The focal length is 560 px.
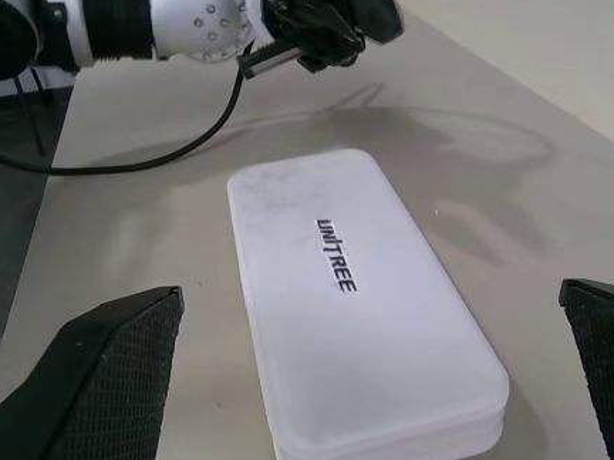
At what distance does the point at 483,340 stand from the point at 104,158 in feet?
1.01

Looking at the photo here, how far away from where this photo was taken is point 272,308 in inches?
9.34

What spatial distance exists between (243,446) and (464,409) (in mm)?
85

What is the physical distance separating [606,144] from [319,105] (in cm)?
21.8

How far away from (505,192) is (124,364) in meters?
0.31

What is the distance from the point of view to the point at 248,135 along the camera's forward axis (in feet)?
1.40

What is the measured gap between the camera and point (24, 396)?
0.06m

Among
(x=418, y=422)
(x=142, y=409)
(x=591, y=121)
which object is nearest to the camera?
(x=142, y=409)

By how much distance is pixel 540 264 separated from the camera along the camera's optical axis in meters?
0.28

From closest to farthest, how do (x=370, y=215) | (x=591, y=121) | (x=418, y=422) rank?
(x=418, y=422)
(x=370, y=215)
(x=591, y=121)

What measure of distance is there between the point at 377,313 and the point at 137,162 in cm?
24.6

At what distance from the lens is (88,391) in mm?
64

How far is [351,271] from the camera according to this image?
9.91 inches

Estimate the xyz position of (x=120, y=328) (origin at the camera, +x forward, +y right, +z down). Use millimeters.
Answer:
(75, -25, 13)

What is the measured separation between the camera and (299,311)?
0.23 meters

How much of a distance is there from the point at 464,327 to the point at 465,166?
0.602 feet

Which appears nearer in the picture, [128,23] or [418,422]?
[418,422]

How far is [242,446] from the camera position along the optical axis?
8.35 inches

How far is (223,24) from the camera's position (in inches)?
14.72

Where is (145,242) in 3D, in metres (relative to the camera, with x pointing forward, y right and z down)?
(0.329, -0.093, 0.007)

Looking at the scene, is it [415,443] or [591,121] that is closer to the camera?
[415,443]

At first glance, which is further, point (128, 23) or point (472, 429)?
point (128, 23)

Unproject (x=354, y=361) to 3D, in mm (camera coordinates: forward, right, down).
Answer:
(209, 18, 50)
